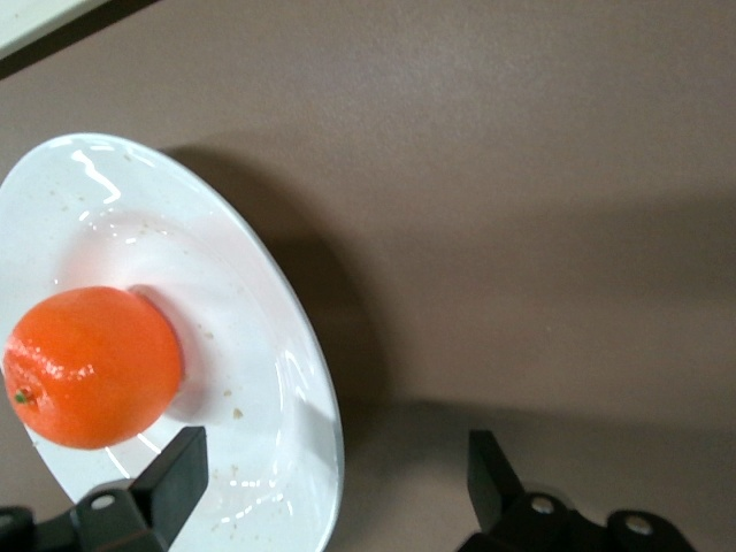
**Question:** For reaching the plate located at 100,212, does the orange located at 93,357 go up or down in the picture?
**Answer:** Up.

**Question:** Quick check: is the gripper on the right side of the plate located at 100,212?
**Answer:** Yes.

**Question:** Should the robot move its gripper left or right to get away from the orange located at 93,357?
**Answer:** Right.

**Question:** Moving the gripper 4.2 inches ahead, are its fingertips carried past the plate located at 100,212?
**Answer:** Yes.

